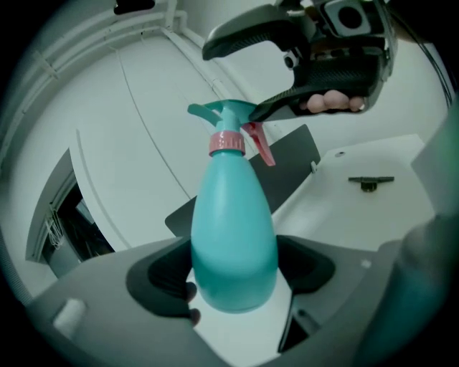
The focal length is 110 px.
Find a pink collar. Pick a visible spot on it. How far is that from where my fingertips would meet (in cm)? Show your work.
Where the fingertips would meet: pixel (239, 232), depth ≈ 11.0 cm
Pink collar: pixel (226, 143), depth ≈ 9.6 cm
Ahead = object depth - fingertip depth = 9.6 - 11.0 = -1.4 cm
Right of the fingertips ≈ -1.2 cm
Down from the fingertips ≈ -8.9 cm
Straight-line distance = √(ahead² + right² + down²) = √((-1.4)² + (-1.2)² + (-8.9)²) = 9.1 cm
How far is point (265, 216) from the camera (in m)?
0.09
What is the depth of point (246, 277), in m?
0.06
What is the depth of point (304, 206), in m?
0.35
